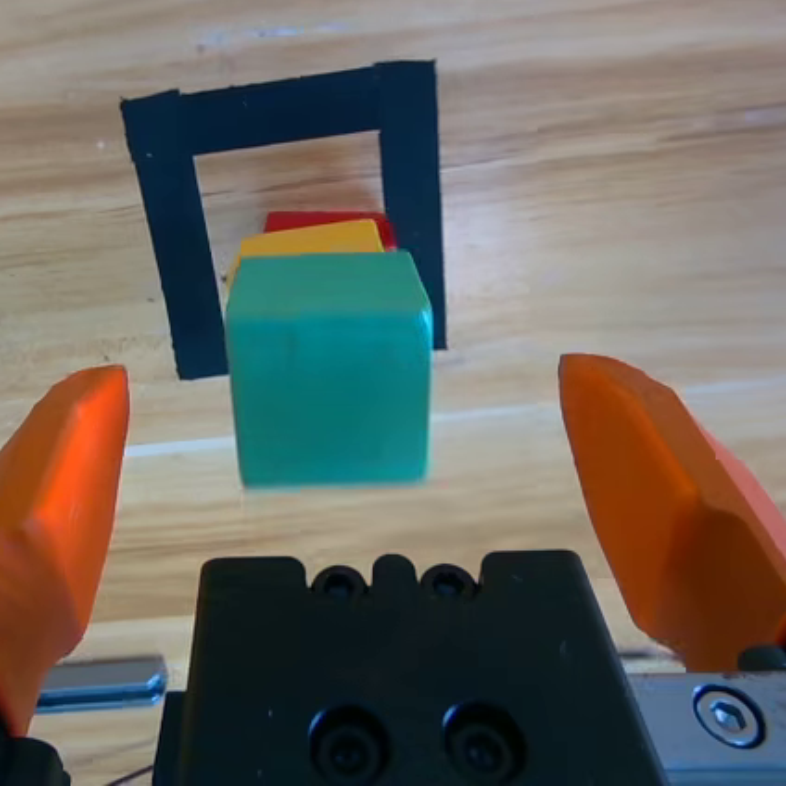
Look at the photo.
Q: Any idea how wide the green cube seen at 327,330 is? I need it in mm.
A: About 39 mm across.
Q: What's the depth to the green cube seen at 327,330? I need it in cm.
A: Roughly 13.8 cm.
